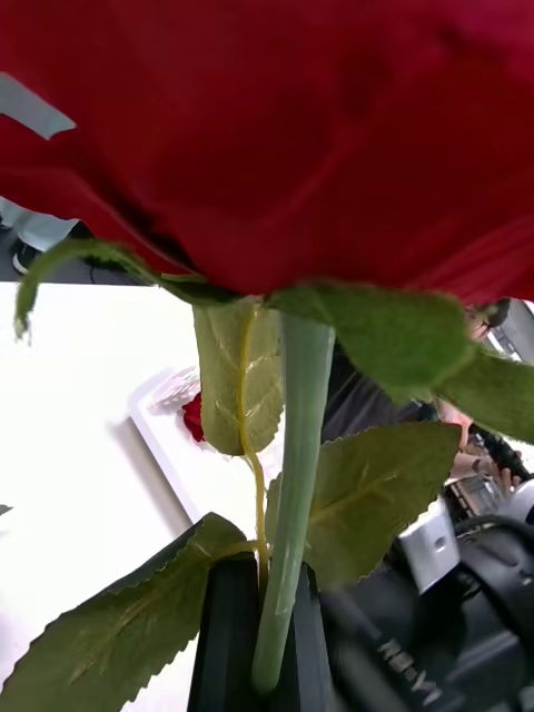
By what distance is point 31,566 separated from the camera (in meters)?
0.419

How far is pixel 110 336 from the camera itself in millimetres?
699

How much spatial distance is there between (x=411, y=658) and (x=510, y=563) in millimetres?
74

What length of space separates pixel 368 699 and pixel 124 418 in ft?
1.695

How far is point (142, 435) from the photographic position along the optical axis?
60.8cm

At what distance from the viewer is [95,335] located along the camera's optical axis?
0.672 metres

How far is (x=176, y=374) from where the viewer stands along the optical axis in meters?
0.614

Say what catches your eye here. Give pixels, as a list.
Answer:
- red rose (278, 146)

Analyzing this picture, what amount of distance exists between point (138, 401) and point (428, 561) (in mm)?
494

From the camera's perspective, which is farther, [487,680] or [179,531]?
[179,531]

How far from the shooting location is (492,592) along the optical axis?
0.201 metres

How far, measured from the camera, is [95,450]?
554mm

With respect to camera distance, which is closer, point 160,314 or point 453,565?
point 453,565

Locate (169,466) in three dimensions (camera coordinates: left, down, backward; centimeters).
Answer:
(13.1, 15.3, -60.0)

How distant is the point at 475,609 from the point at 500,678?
2.6cm

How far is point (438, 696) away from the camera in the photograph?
0.168 metres

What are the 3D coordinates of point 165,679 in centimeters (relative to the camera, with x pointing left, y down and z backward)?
(10.7, 34.7, -46.3)

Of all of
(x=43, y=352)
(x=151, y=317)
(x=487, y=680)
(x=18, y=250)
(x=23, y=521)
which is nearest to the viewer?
(x=487, y=680)
